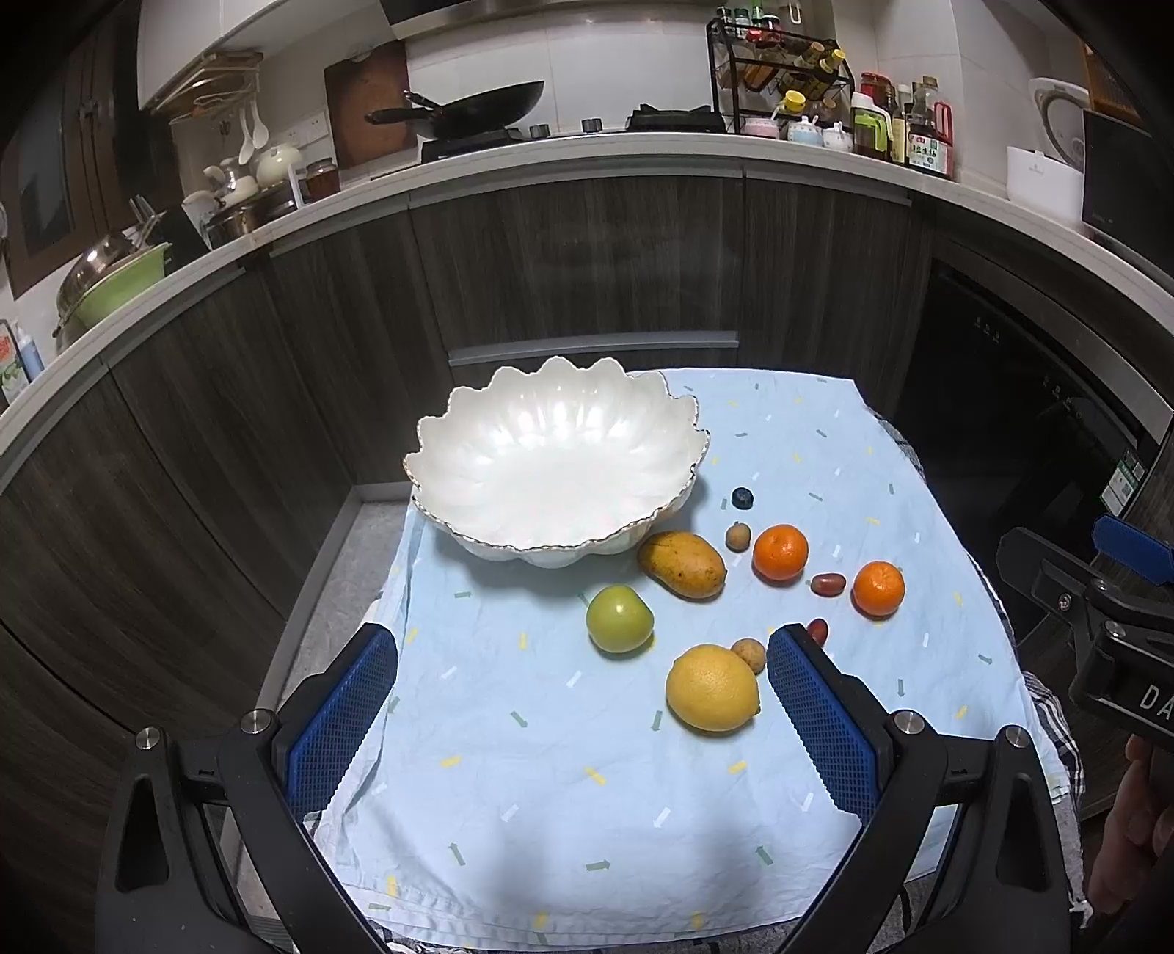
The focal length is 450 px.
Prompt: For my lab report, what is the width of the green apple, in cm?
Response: 4.4 cm

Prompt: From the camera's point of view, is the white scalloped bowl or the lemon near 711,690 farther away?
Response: the white scalloped bowl

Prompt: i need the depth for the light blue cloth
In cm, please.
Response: 24.3 cm

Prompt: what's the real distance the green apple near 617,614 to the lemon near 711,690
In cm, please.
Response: 8.5 cm

